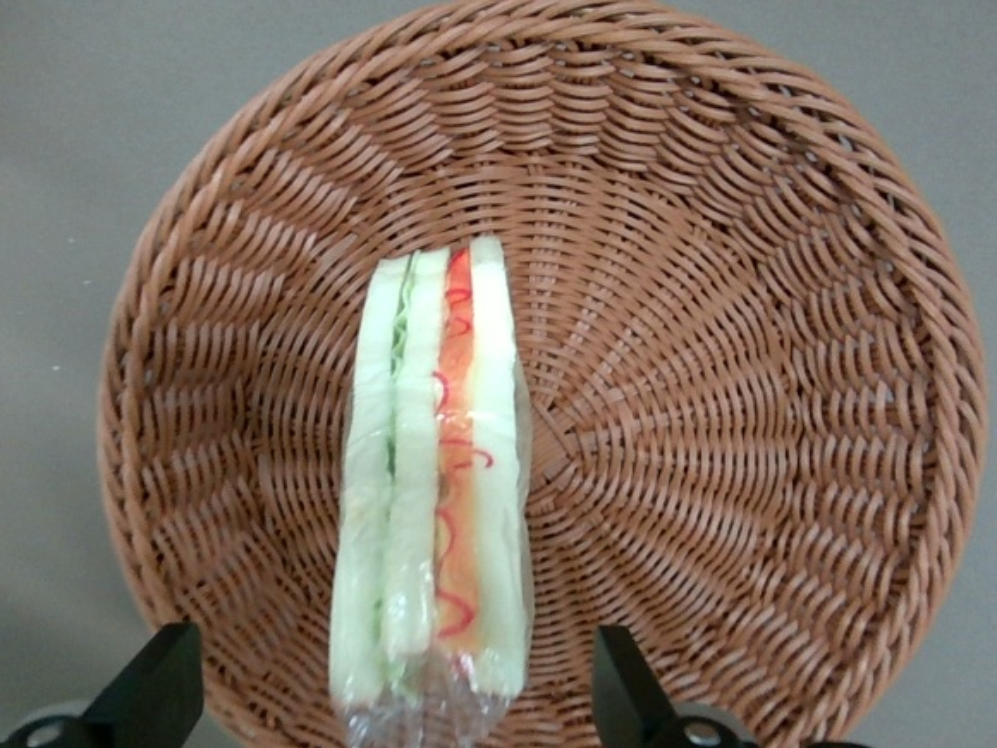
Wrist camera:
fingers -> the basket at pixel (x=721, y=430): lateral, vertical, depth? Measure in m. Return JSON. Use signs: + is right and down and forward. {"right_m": 0.117, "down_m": -0.033, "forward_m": 0.101}
